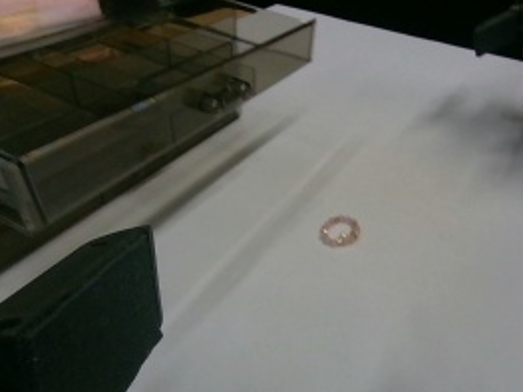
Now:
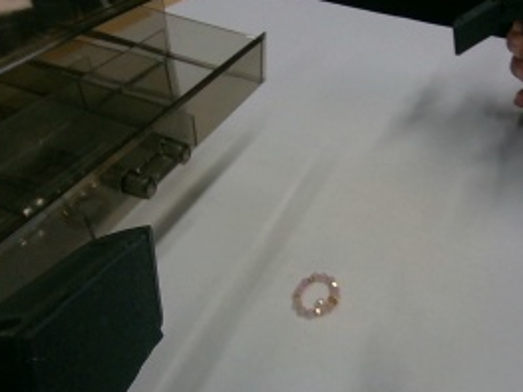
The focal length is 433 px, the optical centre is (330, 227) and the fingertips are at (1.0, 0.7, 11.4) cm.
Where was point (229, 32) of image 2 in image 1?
[285, 17]
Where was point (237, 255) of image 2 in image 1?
[275, 198]
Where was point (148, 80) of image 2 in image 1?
[217, 51]
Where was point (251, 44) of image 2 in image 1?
[302, 26]
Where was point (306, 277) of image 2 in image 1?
[333, 217]
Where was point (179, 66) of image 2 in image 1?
[242, 45]
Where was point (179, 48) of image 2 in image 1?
[243, 33]
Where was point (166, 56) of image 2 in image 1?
[232, 39]
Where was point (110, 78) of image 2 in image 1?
[188, 47]
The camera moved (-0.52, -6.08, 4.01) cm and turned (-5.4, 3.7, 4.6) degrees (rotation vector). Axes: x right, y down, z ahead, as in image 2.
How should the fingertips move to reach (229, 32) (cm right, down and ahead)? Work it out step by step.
Match in image 1: (285, 17)
Lens distortion: small
Corrected for the turn = (285, 17) rotated by (5.4, -3.7, -4.6) degrees = (234, -33)
Disparity in y = -33 - 32 = -65 px
Pixels from centre = -33 - 227 = -260 px
Depth = (focal length × move down - pixels from centre × move ahead) / disparity = (433 × (-6.08) - (-260) × 4.01) / (-65) = (-2632.64 - (-1042.6)) / (-65) = -1590.04 / (-65) = 24.5 cm
Right of the camera = (x - centre x) × depth / focal length = (229 - 330) × 24.5 / 433 = -5.7 cm
Down from the camera = (y - centre y) × depth / focal length = (32 - 227) × 24.5 / 433 = -11.0 cm
From the fingertips = (right, down, depth) - fingertips = (-5.7, -11.0, 24.5) - (1.0, 0.7, 11.4) = (-6.7, -11.7, 13.1) cm
Between the fingers? no
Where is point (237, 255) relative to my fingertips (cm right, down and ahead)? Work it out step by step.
Match in image 1: (275, 198)
Lens distortion: small
Corrected for the turn = (275, 198) rotated by (5.4, -3.7, -4.6) degrees = (242, 162)
Disparity in y = 162 - 255 = -93 px
Pixels from centre = 162 - 227 = -65 px
Depth = (focal length × move down - pixels from centre × move ahead) / disparity = (433 × (-6.08) - (-65) × 4.01) / (-93) = (-2632.64 - (-260.65)) / (-93) = -2371.99 / (-93) = 25.5 cm
Right of the camera = (x - centre x) × depth / focal length = (237 - 330) × 25.5 / 433 = -5.5 cm
Down from the camera = (y - centre y) × depth / focal length = (255 - 227) × 25.5 / 433 = 1.6 cm
From the fingertips = (right, down, depth) - fingertips = (-5.5, 1.6, 25.5) - (1.0, 0.7, 11.4) = (-6.5, 0.9, 14.1) cm
Between the fingers? no
